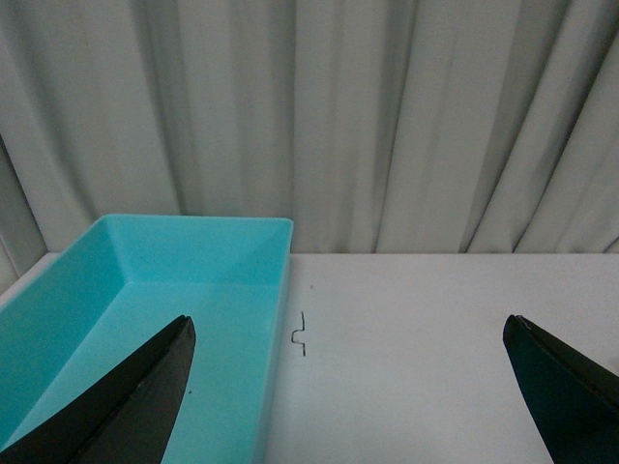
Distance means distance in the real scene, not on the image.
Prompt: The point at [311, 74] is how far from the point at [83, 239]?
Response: ~0.321 meters.

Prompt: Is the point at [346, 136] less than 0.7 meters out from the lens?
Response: Yes.

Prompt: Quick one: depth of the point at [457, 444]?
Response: ~0.339 meters.

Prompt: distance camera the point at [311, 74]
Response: ~0.435 meters.

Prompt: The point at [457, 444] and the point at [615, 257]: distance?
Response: ~0.456 meters.

